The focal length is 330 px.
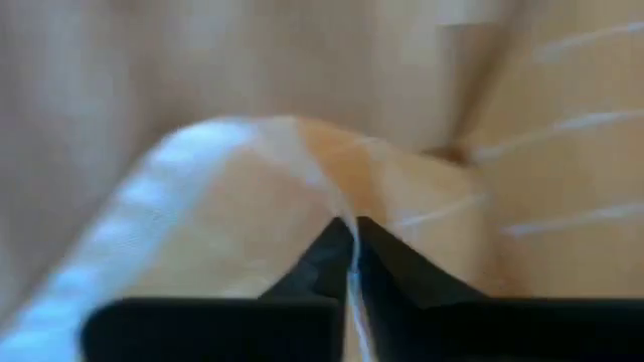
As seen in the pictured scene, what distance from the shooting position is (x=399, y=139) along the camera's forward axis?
0.457ft

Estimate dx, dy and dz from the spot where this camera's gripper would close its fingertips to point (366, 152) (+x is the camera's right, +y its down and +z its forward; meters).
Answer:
(0.007, -0.029, 0.017)

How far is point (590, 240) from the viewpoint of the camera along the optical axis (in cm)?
12.3

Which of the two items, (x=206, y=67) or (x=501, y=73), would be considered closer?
(x=206, y=67)

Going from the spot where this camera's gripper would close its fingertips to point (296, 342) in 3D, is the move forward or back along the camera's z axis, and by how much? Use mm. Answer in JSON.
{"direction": "back", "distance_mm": 74}

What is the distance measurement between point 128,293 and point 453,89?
151mm

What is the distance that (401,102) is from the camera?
0.138 m

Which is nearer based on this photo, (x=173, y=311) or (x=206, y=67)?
(x=173, y=311)

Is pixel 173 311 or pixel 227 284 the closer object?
pixel 173 311

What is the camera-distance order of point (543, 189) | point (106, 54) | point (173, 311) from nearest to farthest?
point (173, 311) → point (106, 54) → point (543, 189)

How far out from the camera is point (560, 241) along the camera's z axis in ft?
0.417

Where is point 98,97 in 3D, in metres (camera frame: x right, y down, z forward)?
(-0.067, -0.025, 0.097)

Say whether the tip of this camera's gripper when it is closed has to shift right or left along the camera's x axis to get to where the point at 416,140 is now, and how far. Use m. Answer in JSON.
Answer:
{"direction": "right", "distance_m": 0.031}

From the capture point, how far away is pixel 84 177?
9.7 centimetres

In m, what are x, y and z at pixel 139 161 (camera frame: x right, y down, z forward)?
(-0.057, -0.006, 0.102)

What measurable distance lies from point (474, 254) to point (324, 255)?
89 mm

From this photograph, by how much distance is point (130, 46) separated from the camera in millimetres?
99

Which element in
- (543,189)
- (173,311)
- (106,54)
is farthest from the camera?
(543,189)

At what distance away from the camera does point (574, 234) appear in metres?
0.125

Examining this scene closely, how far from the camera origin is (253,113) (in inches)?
4.52

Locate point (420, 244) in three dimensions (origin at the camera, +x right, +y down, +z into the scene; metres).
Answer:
(0.039, 0.025, 0.129)

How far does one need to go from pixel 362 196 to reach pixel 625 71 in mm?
110

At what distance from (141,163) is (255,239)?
4.5 cm

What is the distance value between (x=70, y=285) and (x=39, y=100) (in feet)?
0.180

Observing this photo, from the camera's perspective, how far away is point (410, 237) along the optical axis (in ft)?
0.418

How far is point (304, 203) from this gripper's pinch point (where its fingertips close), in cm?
2.3
